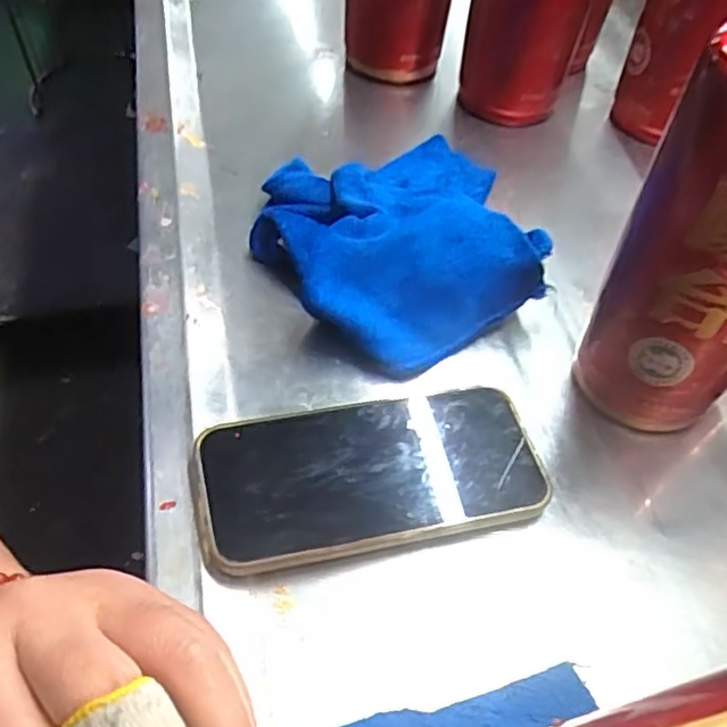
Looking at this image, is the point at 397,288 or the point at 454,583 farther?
the point at 397,288

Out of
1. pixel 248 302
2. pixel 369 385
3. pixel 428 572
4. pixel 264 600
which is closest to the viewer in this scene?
pixel 264 600

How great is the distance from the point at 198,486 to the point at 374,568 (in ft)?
0.293

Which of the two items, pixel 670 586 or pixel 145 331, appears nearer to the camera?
pixel 670 586

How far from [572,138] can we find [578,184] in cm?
5.6

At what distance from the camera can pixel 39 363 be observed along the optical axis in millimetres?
1236

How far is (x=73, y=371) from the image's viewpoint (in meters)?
1.241

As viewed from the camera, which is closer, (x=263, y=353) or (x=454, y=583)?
(x=454, y=583)

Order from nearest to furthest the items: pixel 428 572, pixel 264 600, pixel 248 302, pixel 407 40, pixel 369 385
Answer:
pixel 264 600
pixel 428 572
pixel 369 385
pixel 248 302
pixel 407 40

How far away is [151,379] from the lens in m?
0.358

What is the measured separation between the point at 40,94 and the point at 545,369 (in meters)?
1.600

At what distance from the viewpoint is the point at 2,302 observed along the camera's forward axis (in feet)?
3.934

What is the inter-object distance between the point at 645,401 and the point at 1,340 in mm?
1164

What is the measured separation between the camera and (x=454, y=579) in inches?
12.61

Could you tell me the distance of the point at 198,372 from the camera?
36.6 centimetres

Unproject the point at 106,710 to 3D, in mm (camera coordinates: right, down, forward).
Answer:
(-57, 77, 141)

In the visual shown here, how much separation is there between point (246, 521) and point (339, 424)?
0.227 feet

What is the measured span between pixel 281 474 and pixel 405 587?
0.259 ft

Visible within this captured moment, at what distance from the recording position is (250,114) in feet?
4.421

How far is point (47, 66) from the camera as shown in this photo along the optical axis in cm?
162.6

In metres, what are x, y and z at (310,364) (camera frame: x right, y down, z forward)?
(-0.029, 0.004, 0.378)

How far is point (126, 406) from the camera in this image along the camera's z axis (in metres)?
1.264

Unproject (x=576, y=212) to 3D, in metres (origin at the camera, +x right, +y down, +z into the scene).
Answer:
(0.148, -0.099, 0.505)
